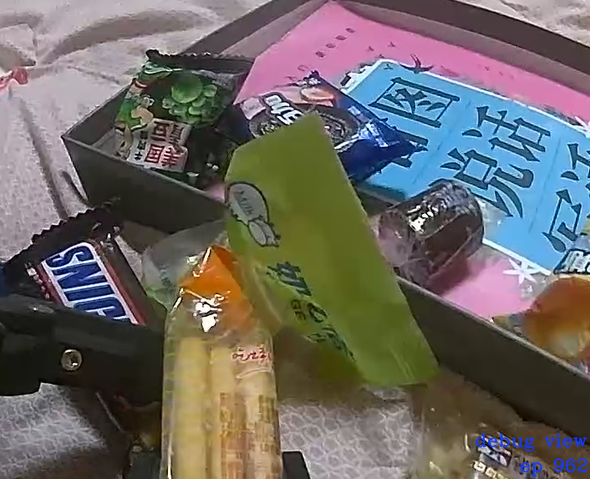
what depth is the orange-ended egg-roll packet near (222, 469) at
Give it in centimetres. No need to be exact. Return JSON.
{"answer_cm": 9}
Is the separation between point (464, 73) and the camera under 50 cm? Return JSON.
{"answer": true}
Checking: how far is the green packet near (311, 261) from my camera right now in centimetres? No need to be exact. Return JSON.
{"answer_cm": 13}
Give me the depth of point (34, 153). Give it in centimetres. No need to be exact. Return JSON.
{"answer_cm": 22}
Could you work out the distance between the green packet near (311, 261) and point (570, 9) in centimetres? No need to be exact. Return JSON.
{"answer_cm": 35}
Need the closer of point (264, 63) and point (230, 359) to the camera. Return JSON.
{"answer": "point (230, 359)"}
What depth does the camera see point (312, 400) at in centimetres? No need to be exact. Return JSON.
{"answer_cm": 14}
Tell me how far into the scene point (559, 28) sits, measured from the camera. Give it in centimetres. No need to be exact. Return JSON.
{"answer_cm": 32}
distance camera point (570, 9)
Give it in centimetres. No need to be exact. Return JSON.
{"answer_cm": 33}
